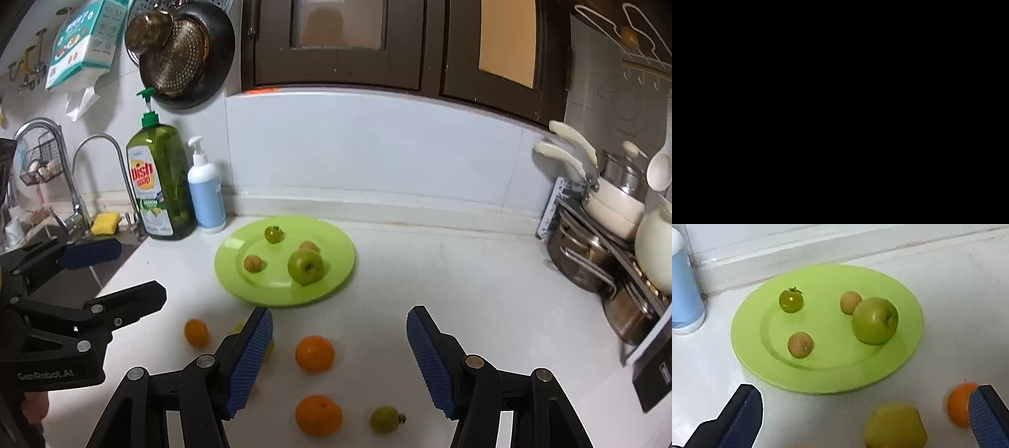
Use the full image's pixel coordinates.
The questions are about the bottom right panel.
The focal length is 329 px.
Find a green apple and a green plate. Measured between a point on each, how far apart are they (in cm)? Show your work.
Green apple: pixel (874, 319), depth ≈ 33.4 cm
Green plate: pixel (900, 345), depth ≈ 34.3 cm
Offset in the image plane ≈ 4.0 cm
Depth offset = 34.3 - 33.4 = 0.9 cm
Straight-line distance = √(offset in the image plane² + depth offset²) = √(4.0² + 0.9²) = 4.1 cm
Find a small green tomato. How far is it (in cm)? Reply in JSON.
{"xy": [790, 300], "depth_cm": 39.3}
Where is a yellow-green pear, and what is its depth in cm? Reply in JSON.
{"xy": [894, 431], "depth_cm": 23.2}
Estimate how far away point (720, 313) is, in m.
0.415
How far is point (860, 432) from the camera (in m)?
0.277
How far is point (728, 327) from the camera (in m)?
0.391
